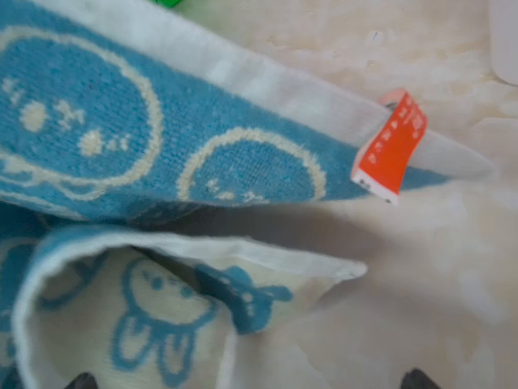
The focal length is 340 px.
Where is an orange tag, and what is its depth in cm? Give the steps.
Pixel: (390, 147)
Opposite edges: (371, 193), (411, 96)
Span in the image = √((411 - 371)² + (193 - 96)²) = 105 px
True span ≈ 3.1 cm
Depth = focal length × true span / span in the image = 340 × 3.1 / 105 = 10.0 cm
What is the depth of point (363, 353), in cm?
17.6
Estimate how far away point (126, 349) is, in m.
0.146
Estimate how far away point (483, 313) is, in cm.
16.8
